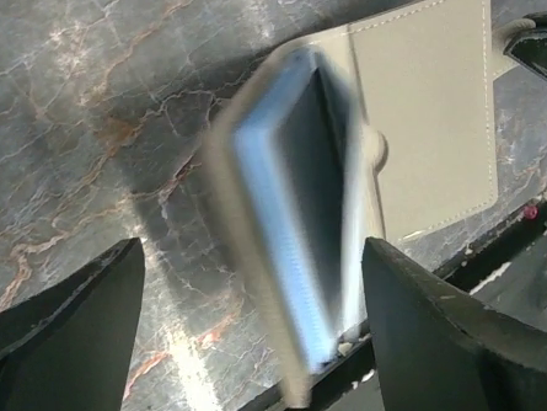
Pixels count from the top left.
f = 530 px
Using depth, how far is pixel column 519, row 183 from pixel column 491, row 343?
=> 27.1 cm
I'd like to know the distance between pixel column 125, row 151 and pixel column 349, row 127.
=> 8.1 cm
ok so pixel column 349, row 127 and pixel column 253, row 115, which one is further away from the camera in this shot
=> Pixel column 349, row 127
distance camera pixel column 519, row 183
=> 32.2 cm
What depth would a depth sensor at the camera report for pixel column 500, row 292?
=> 34.6 cm
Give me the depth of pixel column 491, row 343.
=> 7.9 cm
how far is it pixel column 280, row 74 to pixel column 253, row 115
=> 3.5 cm
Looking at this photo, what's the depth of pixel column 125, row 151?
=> 16.8 cm
